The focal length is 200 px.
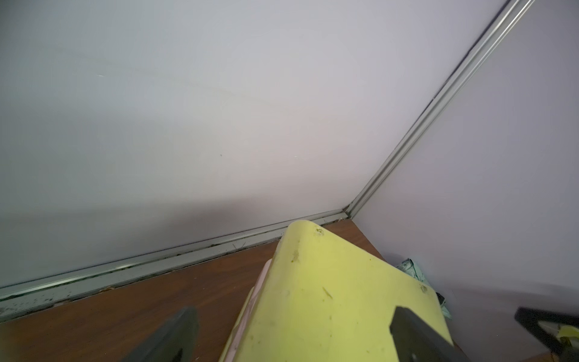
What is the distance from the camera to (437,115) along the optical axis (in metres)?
0.538

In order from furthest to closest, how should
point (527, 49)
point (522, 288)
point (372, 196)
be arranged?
point (372, 196) → point (522, 288) → point (527, 49)

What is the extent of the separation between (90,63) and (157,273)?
29.8cm

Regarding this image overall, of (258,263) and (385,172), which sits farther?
(385,172)

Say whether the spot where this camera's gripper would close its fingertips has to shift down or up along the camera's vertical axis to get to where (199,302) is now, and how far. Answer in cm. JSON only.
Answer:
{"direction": "down", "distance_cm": 11.5}

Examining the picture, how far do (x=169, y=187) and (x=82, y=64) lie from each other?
0.496 feet

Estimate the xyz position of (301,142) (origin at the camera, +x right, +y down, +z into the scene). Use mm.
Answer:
(22, -90, 368)

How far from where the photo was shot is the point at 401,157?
607mm

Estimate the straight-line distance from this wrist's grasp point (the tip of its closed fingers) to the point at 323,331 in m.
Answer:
0.068

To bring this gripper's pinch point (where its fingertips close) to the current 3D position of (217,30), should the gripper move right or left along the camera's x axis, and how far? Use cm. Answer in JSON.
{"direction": "left", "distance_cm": 6.7}

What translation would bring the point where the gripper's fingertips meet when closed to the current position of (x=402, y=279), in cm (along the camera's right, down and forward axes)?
(13.1, 3.9, 14.0)

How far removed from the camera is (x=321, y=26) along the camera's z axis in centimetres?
24.0

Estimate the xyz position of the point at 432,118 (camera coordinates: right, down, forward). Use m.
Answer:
(0.380, -0.194, 0.538)

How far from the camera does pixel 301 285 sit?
16.3 centimetres

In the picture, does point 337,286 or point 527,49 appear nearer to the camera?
point 337,286

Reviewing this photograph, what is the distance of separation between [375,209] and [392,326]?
652 millimetres

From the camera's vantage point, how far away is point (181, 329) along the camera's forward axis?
78 mm

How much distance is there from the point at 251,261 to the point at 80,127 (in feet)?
1.072

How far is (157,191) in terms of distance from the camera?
27.7 centimetres

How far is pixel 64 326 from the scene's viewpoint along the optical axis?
259 mm

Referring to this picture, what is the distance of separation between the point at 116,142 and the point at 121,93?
51 millimetres

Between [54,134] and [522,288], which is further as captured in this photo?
[522,288]

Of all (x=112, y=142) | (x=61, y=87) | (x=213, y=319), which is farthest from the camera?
(x=213, y=319)

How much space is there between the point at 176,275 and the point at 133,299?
0.064 meters

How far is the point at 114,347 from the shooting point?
263mm

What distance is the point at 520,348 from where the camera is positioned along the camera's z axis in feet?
1.526

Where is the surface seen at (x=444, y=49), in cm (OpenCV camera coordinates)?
(31.0, -27.4, 40.6)
